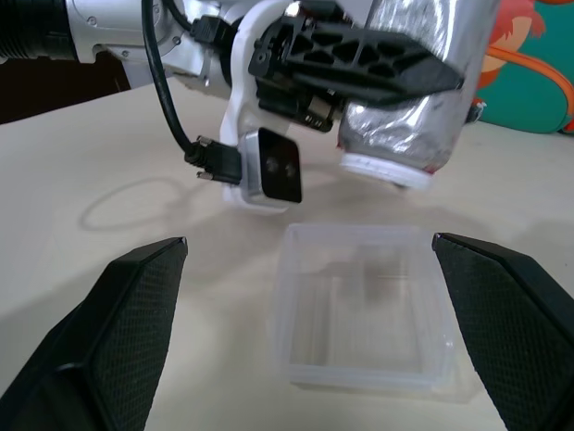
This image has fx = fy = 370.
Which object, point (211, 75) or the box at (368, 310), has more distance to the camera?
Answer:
The box at (368, 310).
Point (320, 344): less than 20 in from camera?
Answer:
Yes.
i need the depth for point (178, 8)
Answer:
Around 8.4 in.
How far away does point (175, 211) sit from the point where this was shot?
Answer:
Around 14.6 in.
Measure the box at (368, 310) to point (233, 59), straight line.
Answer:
Around 7.4 in.
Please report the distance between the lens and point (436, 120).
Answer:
Around 5.9 in.
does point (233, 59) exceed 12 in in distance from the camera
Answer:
No.
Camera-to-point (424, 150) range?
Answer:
Around 6.1 in.
